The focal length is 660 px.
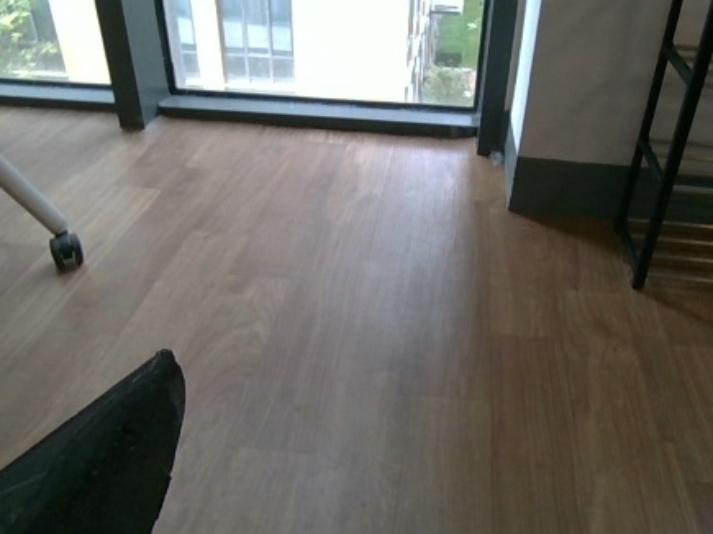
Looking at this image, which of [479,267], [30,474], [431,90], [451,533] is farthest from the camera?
[431,90]

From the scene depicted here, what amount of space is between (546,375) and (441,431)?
6.00 inches

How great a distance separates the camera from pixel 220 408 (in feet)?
2.444

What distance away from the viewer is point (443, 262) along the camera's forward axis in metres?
0.967

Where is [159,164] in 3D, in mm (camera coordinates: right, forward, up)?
(-383, 1286, 201)

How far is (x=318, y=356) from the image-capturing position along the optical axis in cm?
80.6

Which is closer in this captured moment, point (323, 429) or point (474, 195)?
point (323, 429)

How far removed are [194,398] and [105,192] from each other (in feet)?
1.906

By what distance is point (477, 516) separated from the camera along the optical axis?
2.045ft

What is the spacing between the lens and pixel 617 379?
754 mm

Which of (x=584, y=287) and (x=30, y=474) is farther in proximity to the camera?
(x=584, y=287)

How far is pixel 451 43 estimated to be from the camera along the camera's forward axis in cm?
149.3

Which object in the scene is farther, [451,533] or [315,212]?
[315,212]

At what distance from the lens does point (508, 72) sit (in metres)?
1.237

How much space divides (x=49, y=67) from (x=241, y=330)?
3.998 ft

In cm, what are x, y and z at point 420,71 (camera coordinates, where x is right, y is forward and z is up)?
(15.3, 153.9, 46.8)

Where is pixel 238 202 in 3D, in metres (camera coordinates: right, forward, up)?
(-0.204, 1.145, 0.114)

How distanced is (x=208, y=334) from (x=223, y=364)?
6.3 centimetres

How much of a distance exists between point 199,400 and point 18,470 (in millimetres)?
706

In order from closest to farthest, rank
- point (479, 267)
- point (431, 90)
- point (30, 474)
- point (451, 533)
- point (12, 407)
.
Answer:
point (30, 474), point (451, 533), point (12, 407), point (479, 267), point (431, 90)

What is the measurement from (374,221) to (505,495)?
0.537m

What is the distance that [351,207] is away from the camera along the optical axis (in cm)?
111.7

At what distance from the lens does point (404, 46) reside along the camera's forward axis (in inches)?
59.28
